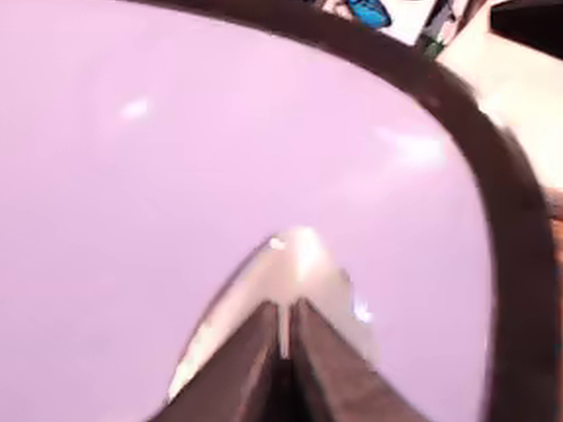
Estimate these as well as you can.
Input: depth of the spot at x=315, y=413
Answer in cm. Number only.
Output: 10.4
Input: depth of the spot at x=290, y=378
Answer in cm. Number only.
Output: 12.0
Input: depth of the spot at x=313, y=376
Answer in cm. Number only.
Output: 10.8
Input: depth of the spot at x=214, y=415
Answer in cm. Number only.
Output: 9.8
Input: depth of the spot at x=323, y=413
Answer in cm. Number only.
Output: 10.0
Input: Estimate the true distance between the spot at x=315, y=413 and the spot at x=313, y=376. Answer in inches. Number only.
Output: 0.2
